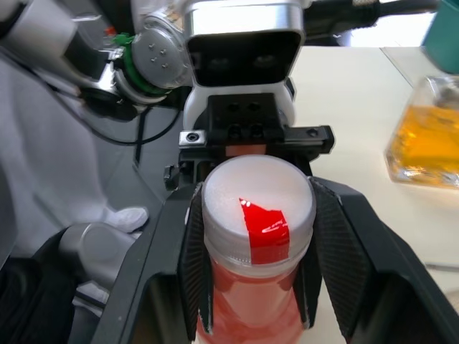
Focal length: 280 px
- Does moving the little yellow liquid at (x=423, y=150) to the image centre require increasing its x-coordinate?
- no
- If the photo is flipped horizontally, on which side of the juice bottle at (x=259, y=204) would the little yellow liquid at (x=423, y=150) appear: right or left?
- left
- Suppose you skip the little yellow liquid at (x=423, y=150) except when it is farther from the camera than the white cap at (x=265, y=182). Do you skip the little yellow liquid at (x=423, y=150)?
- no
